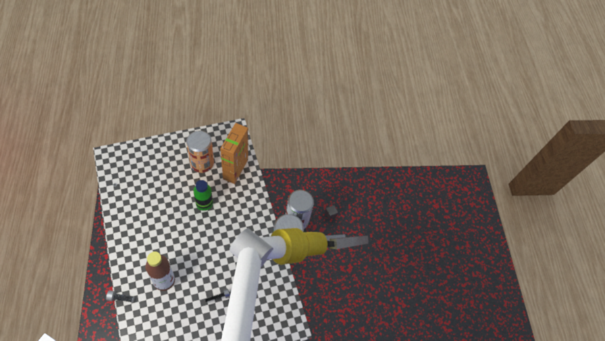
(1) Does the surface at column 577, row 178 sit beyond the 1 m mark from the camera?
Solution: yes
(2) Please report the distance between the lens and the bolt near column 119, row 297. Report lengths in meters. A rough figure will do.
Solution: 1.2
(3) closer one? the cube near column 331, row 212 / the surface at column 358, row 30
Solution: cube near column 331, row 212
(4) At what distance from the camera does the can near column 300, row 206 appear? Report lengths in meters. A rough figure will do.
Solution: 1.3
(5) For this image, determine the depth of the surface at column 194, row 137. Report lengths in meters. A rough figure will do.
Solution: 1.4
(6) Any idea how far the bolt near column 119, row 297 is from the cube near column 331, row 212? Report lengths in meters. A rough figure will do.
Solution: 0.6
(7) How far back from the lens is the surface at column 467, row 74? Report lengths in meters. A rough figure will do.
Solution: 2.8
